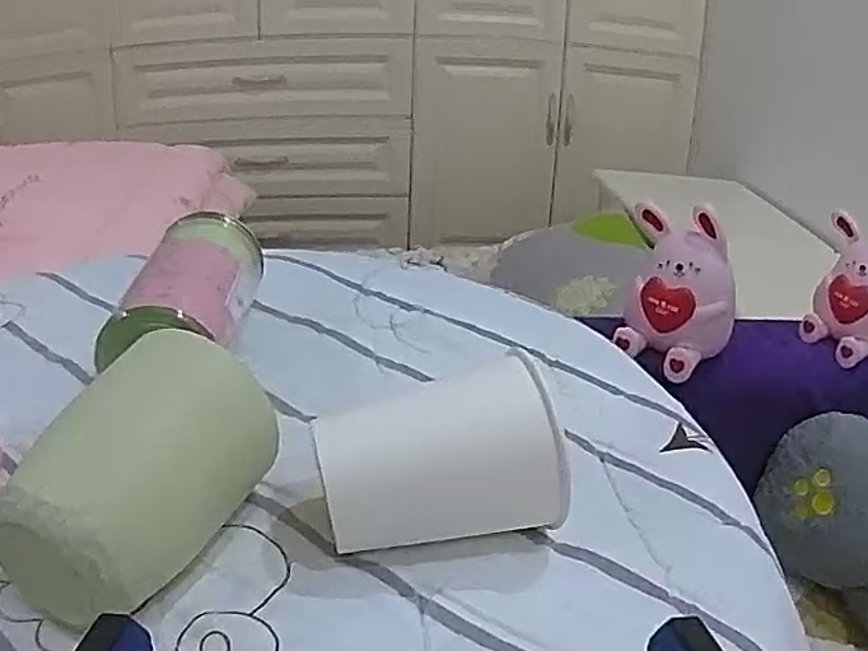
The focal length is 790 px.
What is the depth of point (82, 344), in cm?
44.3
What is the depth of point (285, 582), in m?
0.29
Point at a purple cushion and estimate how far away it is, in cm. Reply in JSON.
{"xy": [766, 382], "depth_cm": 73.1}
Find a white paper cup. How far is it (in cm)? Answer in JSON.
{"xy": [462, 456], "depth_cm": 27.8}
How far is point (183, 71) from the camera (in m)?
1.84
